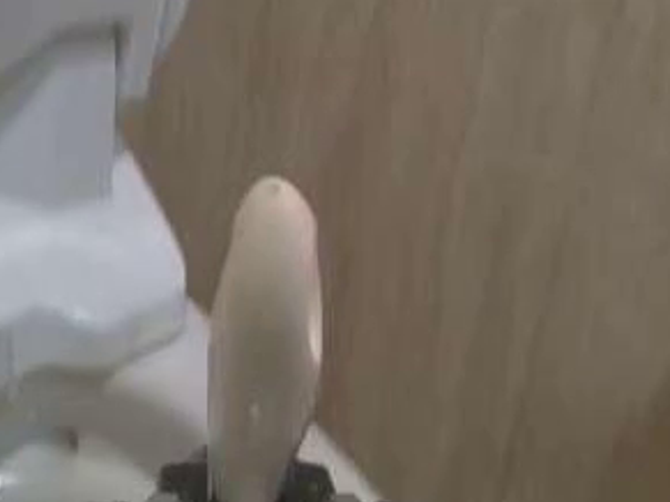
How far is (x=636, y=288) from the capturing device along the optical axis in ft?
2.17

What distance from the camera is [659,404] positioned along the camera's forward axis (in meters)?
0.67

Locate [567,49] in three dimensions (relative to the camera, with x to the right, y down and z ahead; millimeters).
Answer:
(184, -123, 646)

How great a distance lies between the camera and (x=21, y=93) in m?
0.41

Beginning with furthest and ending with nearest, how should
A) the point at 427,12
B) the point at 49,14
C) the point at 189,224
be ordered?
the point at 189,224 → the point at 427,12 → the point at 49,14

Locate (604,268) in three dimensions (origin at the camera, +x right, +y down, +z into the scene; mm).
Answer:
(220, 11, 672)

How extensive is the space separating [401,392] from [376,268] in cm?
10.0

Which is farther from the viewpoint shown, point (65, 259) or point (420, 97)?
point (420, 97)

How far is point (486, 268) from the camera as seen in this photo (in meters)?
0.73

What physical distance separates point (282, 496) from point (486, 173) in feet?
1.82

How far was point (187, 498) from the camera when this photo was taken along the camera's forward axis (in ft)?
0.57

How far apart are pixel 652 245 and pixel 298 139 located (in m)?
0.34

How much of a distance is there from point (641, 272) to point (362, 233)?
0.839 feet

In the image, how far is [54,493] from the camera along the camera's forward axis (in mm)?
461

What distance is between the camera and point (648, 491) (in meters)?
0.69

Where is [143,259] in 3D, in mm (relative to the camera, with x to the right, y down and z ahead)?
(-128, 4, 480)

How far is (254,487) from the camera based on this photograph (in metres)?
0.17

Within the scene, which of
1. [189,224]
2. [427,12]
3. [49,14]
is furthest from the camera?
[189,224]

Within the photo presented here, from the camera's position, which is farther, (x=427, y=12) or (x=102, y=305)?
(x=427, y=12)

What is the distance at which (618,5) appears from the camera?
2.035 ft

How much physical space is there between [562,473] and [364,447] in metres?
0.21

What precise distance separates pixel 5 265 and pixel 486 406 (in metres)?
0.49
